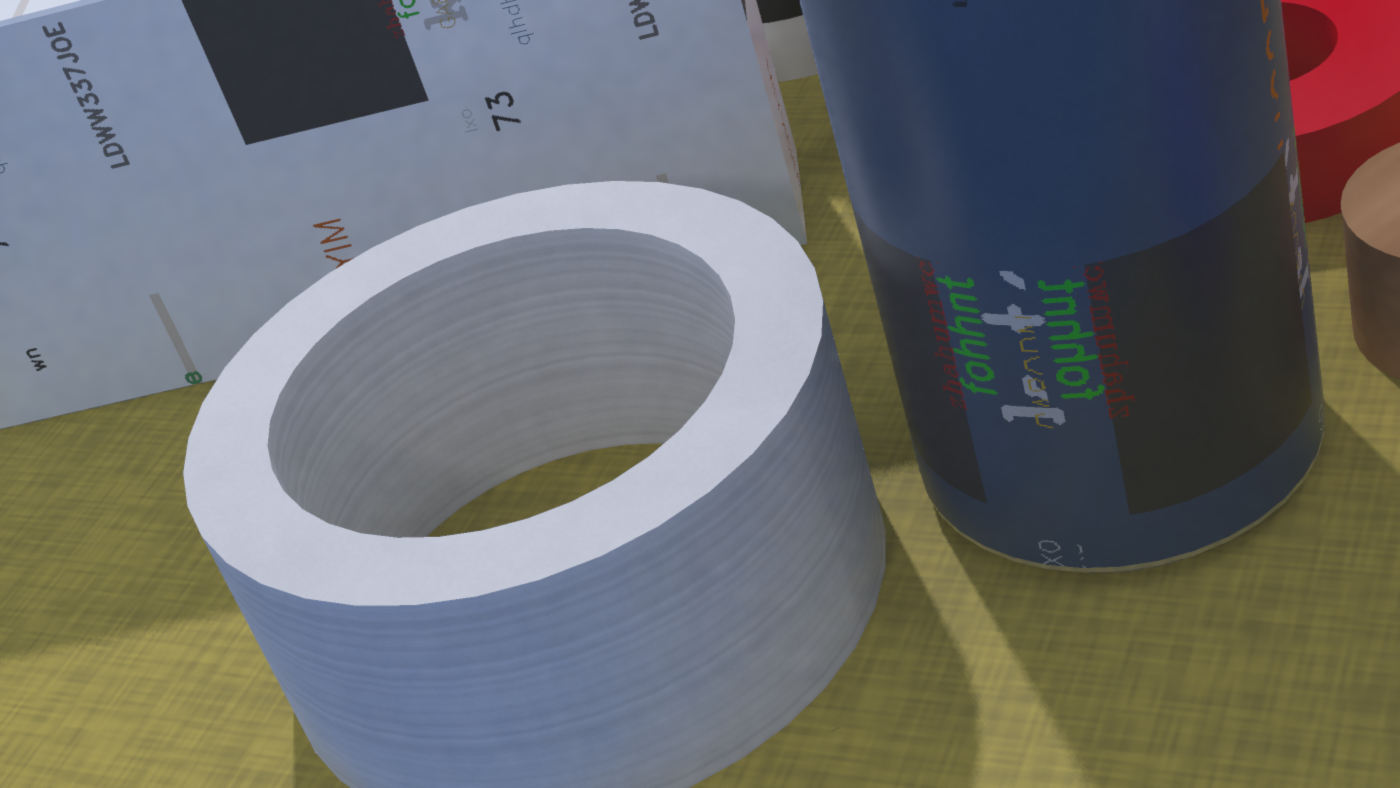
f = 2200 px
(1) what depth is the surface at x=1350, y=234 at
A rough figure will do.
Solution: It's about 14 in away.
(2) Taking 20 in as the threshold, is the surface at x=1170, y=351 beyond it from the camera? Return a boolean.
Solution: False
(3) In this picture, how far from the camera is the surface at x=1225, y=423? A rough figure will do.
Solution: The surface at x=1225, y=423 sits about 13 in away.
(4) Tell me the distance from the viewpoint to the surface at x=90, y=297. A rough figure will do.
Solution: The camera is 17 in from the surface at x=90, y=297.
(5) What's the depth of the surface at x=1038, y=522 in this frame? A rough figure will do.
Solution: 13 in or so.
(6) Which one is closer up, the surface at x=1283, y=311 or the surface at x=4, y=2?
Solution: Closer: the surface at x=1283, y=311
